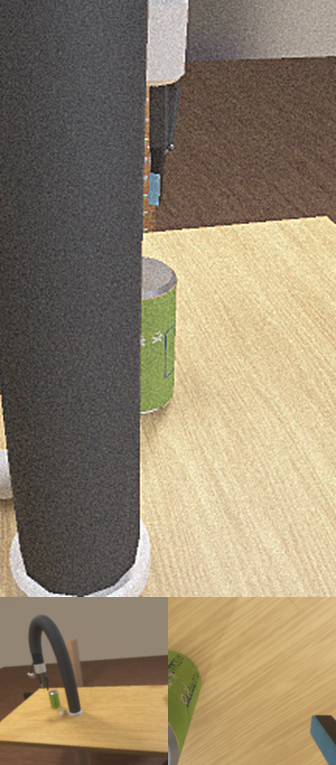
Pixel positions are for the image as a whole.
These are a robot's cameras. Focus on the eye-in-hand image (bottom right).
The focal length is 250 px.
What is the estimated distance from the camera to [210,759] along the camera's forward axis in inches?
11.44

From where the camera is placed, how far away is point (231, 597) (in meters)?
0.232

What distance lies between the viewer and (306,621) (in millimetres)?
246

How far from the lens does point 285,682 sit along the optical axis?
0.872 ft

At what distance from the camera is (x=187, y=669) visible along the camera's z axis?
21.9 cm

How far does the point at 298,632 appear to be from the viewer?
249 millimetres

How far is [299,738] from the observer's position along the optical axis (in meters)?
0.289
